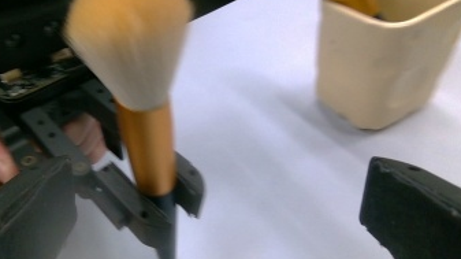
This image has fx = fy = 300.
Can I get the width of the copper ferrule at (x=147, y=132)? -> The copper ferrule at (x=147, y=132): about 1.7 cm.
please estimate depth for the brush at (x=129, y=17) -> Approximately 6.5 cm.
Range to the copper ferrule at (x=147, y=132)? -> 9.9 cm, roughly.
